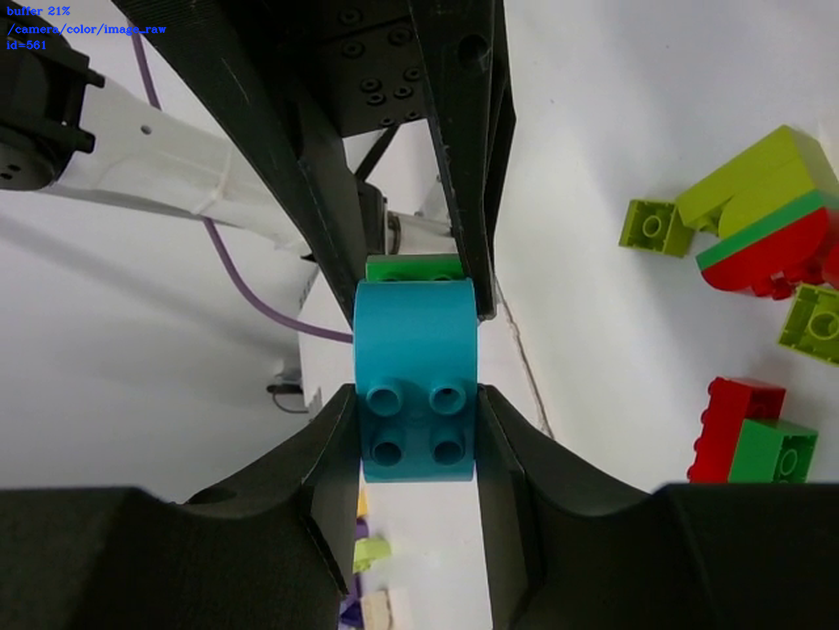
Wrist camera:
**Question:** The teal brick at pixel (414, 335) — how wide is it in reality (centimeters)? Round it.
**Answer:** 3 centimetres

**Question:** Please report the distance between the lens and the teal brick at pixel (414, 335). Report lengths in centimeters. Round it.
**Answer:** 13 centimetres

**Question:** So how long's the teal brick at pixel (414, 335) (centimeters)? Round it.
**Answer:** 5 centimetres

